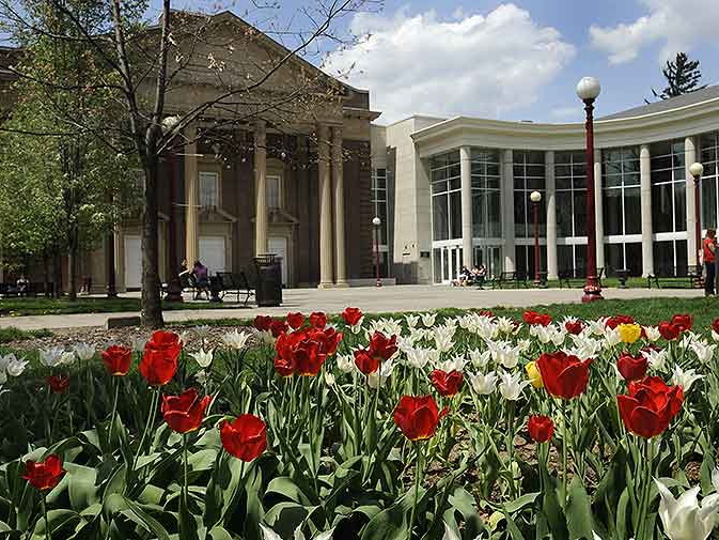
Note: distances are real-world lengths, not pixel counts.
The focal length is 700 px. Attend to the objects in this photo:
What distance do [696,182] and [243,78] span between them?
24.6m

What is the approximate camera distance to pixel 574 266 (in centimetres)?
5026

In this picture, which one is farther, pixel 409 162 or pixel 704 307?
pixel 409 162

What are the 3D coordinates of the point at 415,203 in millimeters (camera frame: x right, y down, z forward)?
(4114, -4906, 51619)

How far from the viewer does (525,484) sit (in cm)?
248

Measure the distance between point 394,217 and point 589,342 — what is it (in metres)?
50.9

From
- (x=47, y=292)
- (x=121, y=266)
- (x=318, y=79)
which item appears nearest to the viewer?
(x=318, y=79)

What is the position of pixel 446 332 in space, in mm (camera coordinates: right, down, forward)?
(510, 365, 4105)

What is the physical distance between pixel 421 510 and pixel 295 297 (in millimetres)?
26111

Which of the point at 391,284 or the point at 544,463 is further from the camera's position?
the point at 391,284

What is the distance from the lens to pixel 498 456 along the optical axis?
2663 mm

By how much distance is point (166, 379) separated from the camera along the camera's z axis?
8.51ft

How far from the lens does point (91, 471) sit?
99.5 inches

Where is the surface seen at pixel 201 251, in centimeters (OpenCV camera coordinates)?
(-1044, -120, 4605)

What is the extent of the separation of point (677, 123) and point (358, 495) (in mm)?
49086

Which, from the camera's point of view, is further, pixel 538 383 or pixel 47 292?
pixel 47 292

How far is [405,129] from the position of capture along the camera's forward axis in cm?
5287

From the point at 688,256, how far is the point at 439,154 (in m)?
18.1

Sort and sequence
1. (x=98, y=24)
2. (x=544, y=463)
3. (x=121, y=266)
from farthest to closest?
(x=121, y=266), (x=98, y=24), (x=544, y=463)

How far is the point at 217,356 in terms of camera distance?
6600mm

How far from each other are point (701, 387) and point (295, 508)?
2.66 metres

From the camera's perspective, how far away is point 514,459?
8.46 feet

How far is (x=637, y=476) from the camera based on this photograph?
2149mm
